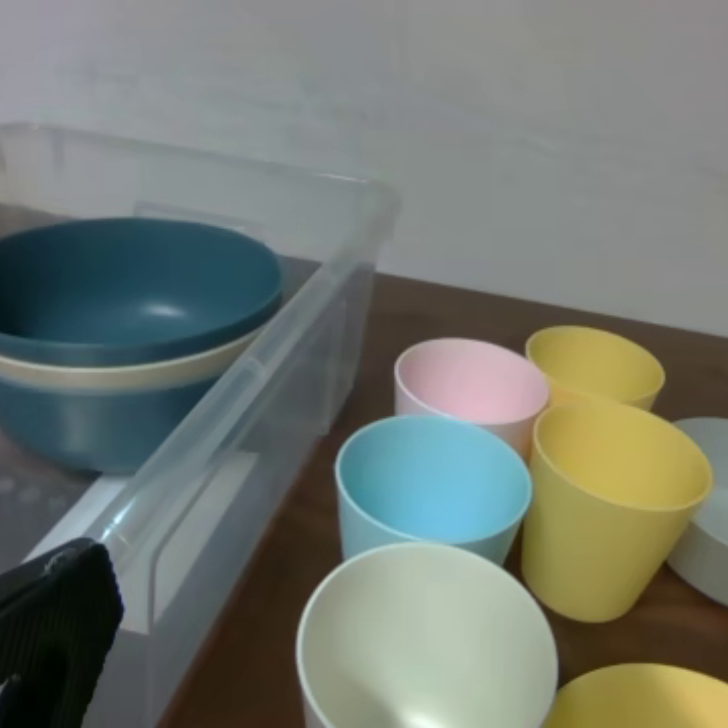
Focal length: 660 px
Operator: Would a block dropped immediately to the image-left of the yellow cup near <617, 464> crowd the space between the yellow cup near <617, 464> and the light blue cup near <433, 478>?
Robot: yes
Operator: Is the gripper's right side, from the camera's view, the side facing the yellow cup near <617, 464>?
Robot: yes
Operator: If the photo were flipped vertically, which side would the yellow bowl near <621, 696> be on, left or right?
Robot: right
